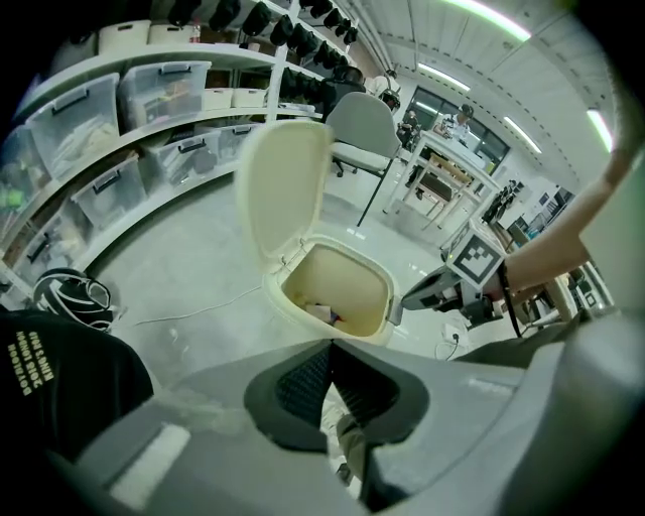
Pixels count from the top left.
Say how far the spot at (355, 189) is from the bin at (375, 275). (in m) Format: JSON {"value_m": 1.427}
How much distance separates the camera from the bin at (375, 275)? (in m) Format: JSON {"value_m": 0.363}
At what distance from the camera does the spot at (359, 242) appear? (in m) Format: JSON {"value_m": 1.031}
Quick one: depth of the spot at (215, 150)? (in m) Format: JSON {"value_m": 0.735}
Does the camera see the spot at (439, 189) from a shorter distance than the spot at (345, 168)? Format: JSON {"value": true}
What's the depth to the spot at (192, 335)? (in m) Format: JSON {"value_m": 0.464}
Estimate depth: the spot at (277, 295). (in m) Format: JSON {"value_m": 0.261}
